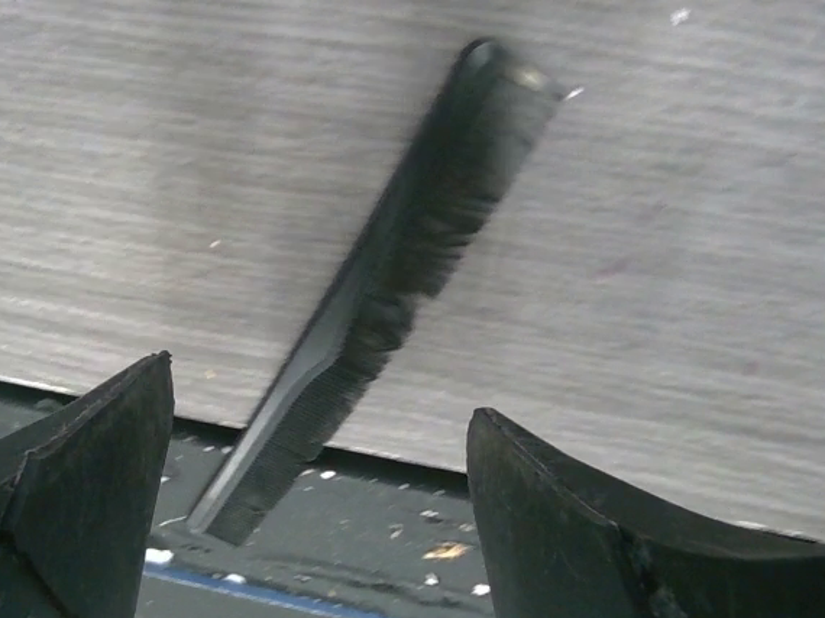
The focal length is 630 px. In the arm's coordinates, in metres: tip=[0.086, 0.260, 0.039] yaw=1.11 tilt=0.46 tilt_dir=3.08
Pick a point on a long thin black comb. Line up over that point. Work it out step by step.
Long thin black comb: pixel (495, 104)
Where the gripper would land: (335, 362)
Error right in the picture: about 0.035 m
Error up in the picture: about 0.069 m
Picture right, in the arm's axes = (cos(yaw), sin(yaw)) = (cos(1.11), sin(1.11)) = (0.445, 0.896)
Picture up, in the arm's axes = (-sin(yaw), cos(yaw)) = (-0.896, 0.445)
Move = error right * picture right + error up * picture up = 0.035 * (0.445, 0.896) + 0.069 * (-0.896, 0.445) = (-0.046, 0.062) m
Target = tip + move = (0.086, 0.260) + (-0.046, 0.062) = (0.040, 0.322) m
Length of the move = sqrt((-0.046)^2 + 0.062^2) = 0.077 m
Lined up before the move (within 0.02 m)? 0.077 >= 0.02, so no
